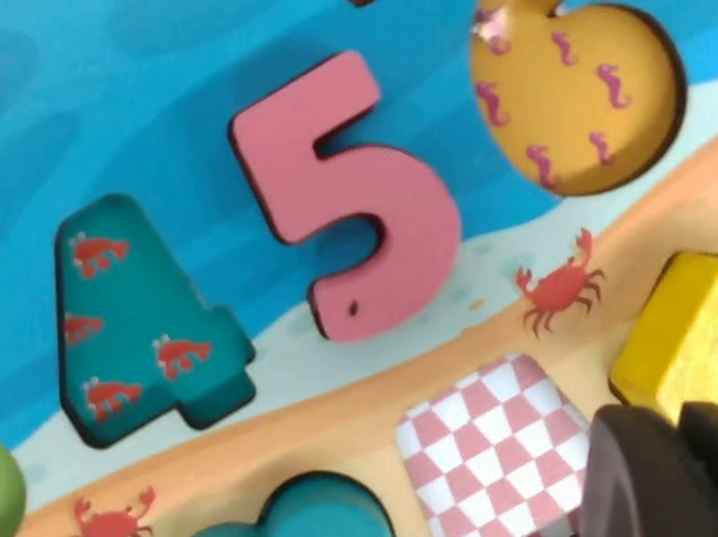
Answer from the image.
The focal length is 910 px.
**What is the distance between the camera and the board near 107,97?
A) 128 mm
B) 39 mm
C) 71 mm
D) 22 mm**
A) 128 mm

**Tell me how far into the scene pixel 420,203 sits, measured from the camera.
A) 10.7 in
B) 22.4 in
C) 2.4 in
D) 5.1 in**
D) 5.1 in

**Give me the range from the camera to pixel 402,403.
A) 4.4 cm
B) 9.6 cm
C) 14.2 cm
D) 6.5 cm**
C) 14.2 cm

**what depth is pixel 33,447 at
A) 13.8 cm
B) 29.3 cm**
A) 13.8 cm

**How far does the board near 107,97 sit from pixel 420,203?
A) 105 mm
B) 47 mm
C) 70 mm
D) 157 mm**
B) 47 mm

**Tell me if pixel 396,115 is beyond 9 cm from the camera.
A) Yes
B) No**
A) Yes

